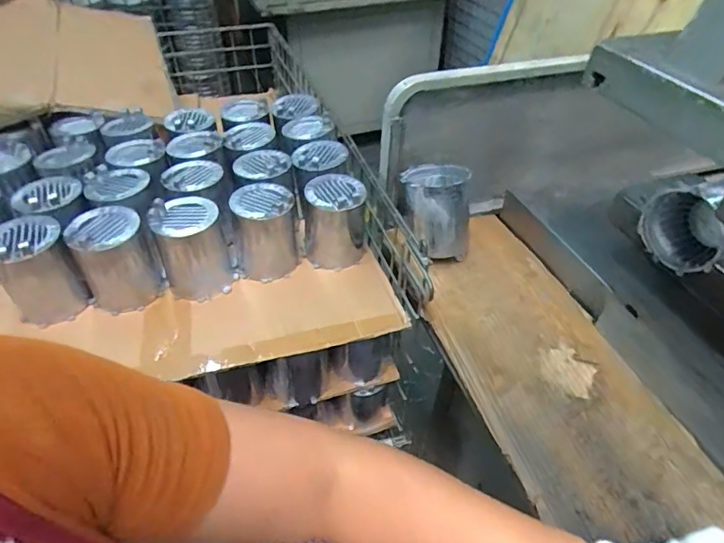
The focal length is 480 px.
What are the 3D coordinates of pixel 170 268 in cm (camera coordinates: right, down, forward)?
(-26.1, -0.5, 66.0)

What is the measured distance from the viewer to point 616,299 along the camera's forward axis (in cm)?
58.4

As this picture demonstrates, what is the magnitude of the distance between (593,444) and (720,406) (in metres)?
0.130

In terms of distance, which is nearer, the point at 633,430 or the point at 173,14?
the point at 633,430

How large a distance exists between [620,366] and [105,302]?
0.658 meters

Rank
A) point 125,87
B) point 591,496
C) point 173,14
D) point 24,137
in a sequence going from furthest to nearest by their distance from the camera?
point 173,14 > point 125,87 > point 24,137 > point 591,496

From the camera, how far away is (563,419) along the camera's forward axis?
0.531 meters

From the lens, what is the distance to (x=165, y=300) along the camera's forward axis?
0.669 meters

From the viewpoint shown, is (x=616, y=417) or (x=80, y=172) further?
(x=80, y=172)

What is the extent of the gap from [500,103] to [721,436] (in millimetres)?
523

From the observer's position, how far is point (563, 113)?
77.0 centimetres

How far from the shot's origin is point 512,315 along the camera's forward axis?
64.5cm

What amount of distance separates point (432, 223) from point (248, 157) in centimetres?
31.1

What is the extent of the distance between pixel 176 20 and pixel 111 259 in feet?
3.991

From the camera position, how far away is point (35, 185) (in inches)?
26.51

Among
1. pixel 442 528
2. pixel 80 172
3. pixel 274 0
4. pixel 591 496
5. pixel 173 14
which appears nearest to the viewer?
pixel 442 528

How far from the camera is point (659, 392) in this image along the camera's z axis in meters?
0.533

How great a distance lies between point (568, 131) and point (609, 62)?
354 millimetres

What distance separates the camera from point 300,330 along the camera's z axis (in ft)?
2.110

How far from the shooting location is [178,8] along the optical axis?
4.898 feet

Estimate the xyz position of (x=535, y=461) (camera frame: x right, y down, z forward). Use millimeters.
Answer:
(178, 196, 501)

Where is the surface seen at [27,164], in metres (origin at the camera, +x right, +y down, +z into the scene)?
(-0.507, -0.162, 0.732)

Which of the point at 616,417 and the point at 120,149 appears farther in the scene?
the point at 120,149
